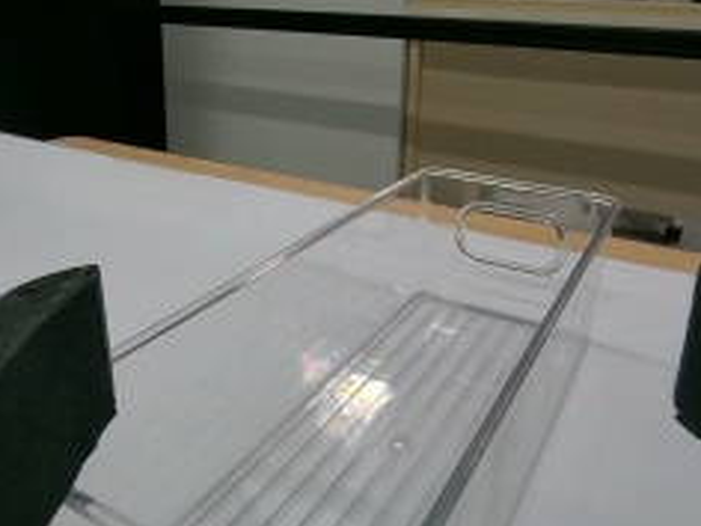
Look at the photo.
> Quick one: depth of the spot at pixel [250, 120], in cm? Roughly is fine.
179cm.
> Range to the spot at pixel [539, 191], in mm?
300mm.
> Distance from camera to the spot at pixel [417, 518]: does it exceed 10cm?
Yes.
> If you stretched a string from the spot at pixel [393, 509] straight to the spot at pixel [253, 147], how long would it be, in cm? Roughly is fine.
167cm.
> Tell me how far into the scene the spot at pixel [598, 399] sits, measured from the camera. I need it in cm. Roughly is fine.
28cm.
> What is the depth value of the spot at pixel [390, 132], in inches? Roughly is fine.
63in.
